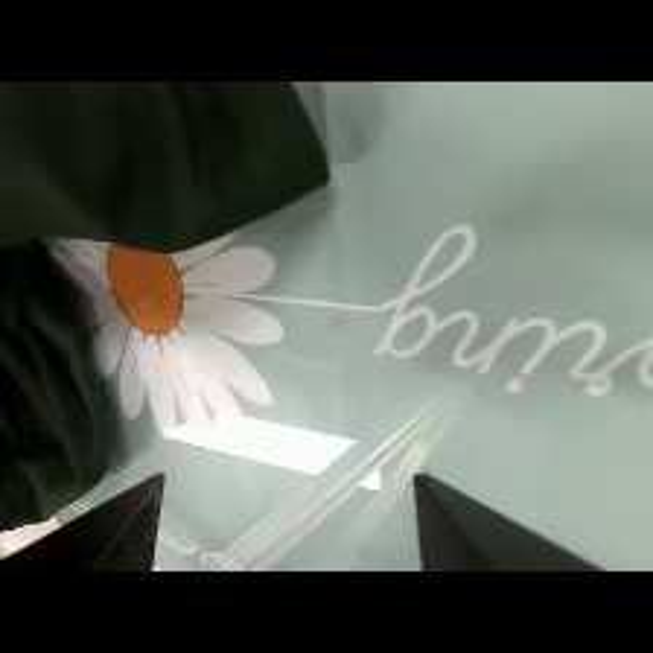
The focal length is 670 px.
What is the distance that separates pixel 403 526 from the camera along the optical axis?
226mm

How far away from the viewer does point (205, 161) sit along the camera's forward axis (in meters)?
0.21

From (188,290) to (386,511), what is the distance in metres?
0.11

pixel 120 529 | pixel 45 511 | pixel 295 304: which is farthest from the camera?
pixel 45 511

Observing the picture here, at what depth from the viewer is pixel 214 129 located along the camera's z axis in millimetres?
204

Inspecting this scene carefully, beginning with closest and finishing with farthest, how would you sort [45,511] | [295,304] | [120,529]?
1. [120,529]
2. [295,304]
3. [45,511]

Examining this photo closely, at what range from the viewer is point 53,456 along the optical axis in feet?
1.09

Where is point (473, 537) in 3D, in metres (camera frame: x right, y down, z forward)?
(0.043, 0.040, 0.151)

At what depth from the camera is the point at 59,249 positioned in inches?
11.10

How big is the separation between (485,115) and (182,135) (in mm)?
93

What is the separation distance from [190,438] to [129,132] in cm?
12.6

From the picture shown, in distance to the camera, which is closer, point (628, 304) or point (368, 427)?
point (628, 304)

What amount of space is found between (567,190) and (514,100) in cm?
2.4

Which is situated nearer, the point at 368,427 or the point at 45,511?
the point at 368,427

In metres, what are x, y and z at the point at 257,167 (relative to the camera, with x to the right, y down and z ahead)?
(-0.008, -0.059, 0.202)

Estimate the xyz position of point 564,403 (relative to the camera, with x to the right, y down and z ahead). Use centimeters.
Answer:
(7.3, 1.1, 17.5)

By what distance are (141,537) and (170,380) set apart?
0.11 m

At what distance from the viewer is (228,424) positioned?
0.26 m

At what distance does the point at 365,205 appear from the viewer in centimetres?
18.6

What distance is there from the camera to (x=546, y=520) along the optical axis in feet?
0.63

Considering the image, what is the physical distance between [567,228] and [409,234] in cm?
4.0

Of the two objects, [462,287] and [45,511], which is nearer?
[462,287]

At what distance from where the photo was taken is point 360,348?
20.8 centimetres
